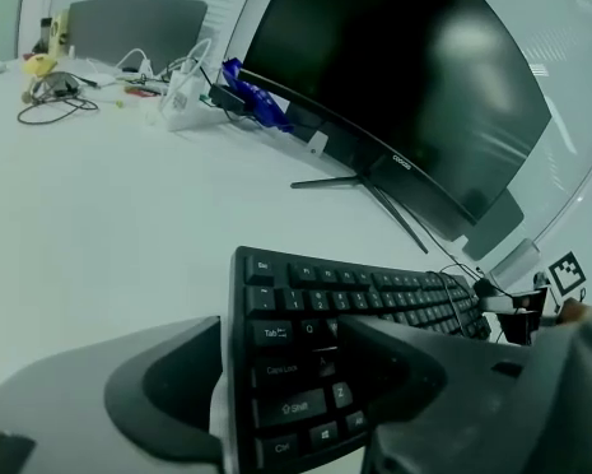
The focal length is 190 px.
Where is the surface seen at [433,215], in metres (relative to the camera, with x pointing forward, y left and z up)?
(0.513, -0.412, 0.057)

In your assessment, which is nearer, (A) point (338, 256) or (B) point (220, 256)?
(B) point (220, 256)

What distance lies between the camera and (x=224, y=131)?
0.32 metres

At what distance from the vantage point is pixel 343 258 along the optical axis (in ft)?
0.78

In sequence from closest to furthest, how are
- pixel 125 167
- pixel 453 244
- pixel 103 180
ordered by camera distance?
pixel 103 180, pixel 125 167, pixel 453 244

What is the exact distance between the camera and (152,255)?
5.06 inches

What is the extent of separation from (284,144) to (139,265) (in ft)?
1.27

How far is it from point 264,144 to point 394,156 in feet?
0.81

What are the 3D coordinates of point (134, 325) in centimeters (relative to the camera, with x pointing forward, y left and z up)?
(9.4, 10.2, -5.9)

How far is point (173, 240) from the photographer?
14.6 centimetres

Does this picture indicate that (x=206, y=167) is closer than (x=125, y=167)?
No

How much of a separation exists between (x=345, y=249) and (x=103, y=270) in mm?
254

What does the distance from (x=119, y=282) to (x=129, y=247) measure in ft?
0.10

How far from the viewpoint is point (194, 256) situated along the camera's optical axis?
0.15 m

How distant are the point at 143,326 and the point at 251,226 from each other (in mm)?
135

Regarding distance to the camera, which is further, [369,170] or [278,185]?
[369,170]

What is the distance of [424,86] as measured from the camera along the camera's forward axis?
0.22m

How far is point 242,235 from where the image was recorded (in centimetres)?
18.8

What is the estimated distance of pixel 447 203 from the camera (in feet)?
1.20

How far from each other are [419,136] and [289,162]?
241 millimetres

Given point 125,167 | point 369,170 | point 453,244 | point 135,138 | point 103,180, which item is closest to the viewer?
point 103,180

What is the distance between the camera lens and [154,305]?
109 millimetres

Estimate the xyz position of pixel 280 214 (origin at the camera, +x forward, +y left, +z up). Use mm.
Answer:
(237, 19, 28)
